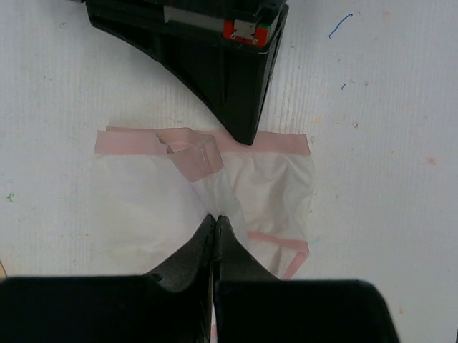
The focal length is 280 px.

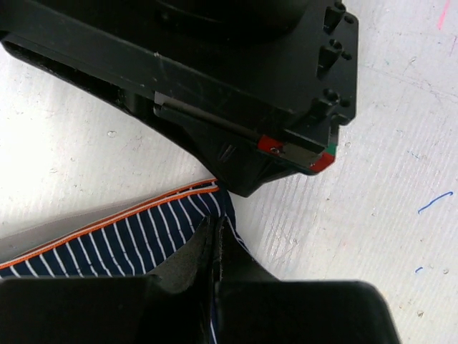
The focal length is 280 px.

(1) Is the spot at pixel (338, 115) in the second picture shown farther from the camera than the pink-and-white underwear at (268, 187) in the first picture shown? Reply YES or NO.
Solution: NO
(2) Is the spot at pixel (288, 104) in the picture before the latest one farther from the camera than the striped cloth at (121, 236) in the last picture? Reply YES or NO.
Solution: YES
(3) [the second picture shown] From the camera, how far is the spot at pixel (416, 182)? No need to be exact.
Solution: 17 cm
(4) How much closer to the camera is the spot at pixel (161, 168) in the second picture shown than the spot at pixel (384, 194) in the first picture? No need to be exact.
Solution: 6 cm
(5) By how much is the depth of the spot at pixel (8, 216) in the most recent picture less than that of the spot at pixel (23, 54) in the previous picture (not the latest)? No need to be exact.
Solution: 3 cm
